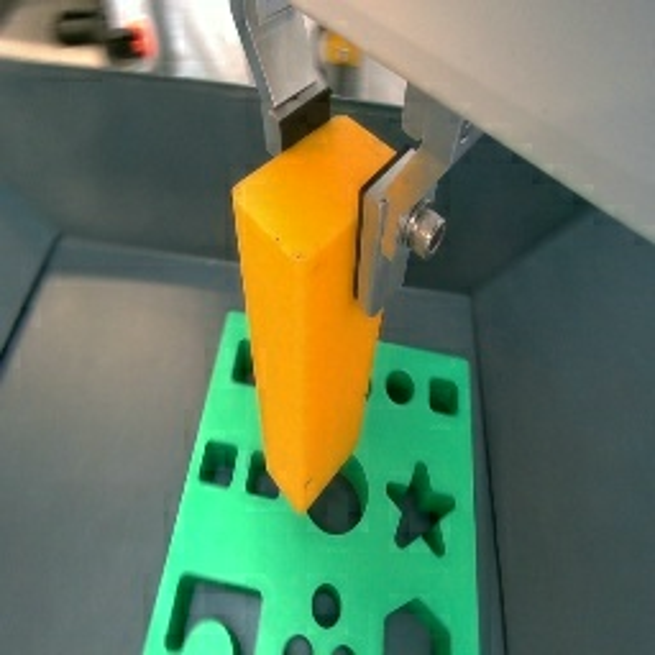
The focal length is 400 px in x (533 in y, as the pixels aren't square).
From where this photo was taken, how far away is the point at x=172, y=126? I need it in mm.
384 mm
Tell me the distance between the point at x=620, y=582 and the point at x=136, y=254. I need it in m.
0.504 m
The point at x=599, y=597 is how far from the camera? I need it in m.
0.284 m
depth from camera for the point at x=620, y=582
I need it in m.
0.278 m
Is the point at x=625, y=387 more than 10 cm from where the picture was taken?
yes
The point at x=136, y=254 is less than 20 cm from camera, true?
no
